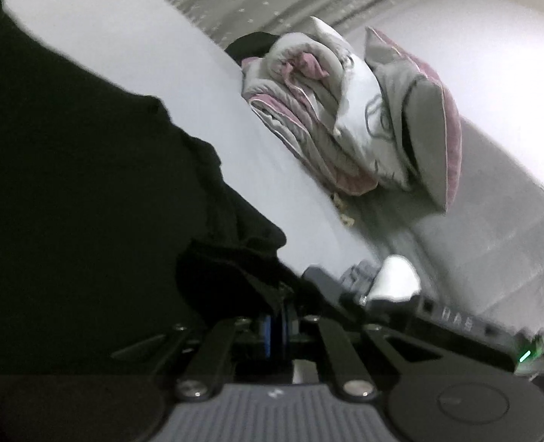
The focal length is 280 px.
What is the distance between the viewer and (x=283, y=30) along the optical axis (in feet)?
5.93

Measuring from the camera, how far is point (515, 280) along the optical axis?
511mm

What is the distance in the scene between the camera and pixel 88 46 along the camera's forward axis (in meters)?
0.20

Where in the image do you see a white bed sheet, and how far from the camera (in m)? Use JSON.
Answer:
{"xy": [171, 63], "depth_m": 0.369}

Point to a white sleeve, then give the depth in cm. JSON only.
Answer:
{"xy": [395, 279], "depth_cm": 33.6}

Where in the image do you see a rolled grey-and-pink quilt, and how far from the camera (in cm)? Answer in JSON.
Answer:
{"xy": [300, 97], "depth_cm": 67.5}

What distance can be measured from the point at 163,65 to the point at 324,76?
0.46 meters

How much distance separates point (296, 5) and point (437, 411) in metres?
2.32

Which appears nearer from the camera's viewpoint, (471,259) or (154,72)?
(154,72)

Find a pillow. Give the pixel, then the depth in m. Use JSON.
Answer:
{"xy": [429, 123], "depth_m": 0.555}

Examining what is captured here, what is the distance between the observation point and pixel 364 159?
676mm

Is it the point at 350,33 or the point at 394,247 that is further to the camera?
the point at 350,33

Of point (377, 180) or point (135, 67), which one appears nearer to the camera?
point (135, 67)

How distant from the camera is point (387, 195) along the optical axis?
82.7 centimetres

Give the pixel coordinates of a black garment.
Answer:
(88, 184)

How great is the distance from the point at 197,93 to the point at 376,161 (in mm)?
485

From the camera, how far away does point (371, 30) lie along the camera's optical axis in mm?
842

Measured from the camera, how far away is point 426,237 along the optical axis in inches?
27.18

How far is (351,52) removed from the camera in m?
0.72

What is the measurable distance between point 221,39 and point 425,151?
5.881 feet

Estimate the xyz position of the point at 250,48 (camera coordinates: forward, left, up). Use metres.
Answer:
(1.381, 0.120, 0.970)

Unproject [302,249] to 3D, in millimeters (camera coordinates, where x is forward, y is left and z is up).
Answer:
(348, -38, -35)
